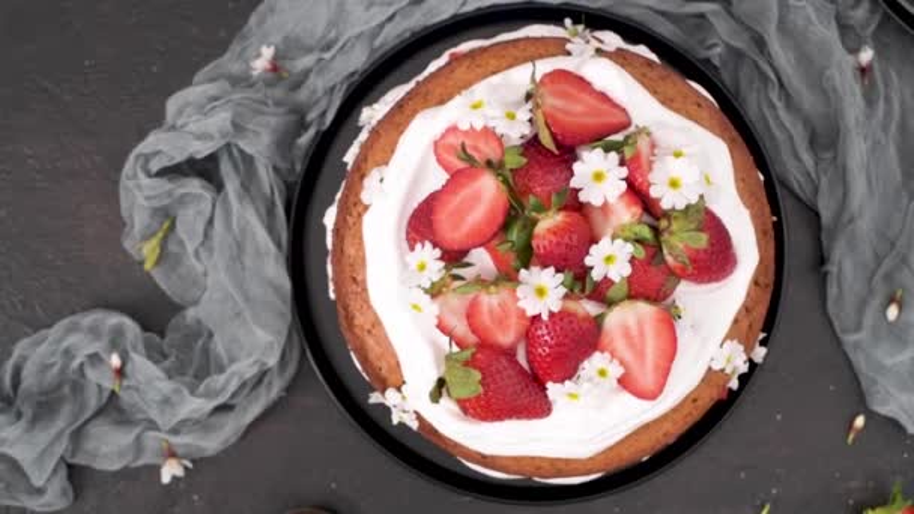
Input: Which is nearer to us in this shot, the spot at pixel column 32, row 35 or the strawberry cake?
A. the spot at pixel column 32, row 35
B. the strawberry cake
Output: B
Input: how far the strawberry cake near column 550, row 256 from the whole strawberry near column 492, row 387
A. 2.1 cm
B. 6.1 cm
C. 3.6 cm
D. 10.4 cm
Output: B
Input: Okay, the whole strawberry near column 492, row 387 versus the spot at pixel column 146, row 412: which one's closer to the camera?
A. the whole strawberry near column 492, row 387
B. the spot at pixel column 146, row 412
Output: A
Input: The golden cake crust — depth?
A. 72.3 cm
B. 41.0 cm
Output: A
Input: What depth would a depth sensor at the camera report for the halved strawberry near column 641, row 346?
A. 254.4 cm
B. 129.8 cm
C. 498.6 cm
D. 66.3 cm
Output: D
